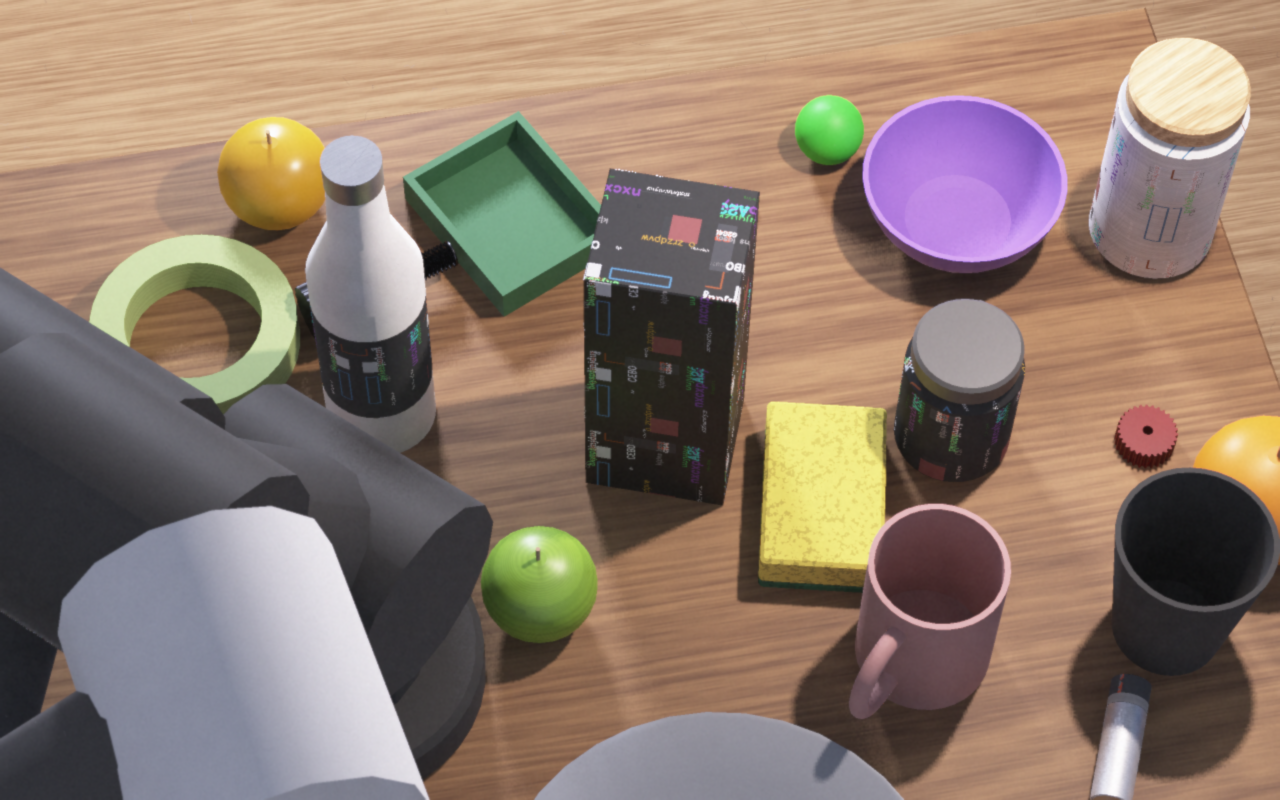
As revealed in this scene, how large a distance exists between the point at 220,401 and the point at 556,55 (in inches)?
46.32

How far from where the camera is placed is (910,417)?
1578mm

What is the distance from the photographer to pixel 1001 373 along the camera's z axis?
1.537m

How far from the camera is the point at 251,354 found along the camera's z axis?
1.622 meters

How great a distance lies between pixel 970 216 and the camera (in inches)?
66.94

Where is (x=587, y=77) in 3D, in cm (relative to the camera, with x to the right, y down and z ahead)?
(-4.8, -29.5, 271.6)

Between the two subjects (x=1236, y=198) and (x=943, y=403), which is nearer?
(x=943, y=403)

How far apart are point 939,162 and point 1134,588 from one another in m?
0.336

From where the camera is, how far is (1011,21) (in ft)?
9.041

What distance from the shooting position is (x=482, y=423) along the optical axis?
1.629 metres

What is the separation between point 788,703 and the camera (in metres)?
1.542

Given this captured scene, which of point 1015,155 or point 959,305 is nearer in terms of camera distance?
point 959,305

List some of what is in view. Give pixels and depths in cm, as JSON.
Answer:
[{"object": "sponge", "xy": [821, 495], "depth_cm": 157.4}]

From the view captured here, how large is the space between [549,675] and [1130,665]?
0.999 feet

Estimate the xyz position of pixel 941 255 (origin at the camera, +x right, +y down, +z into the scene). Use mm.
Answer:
(166, -80, 1637)

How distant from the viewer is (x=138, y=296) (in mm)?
1650

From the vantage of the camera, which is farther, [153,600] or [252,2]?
[252,2]

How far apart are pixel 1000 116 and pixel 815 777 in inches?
16.47
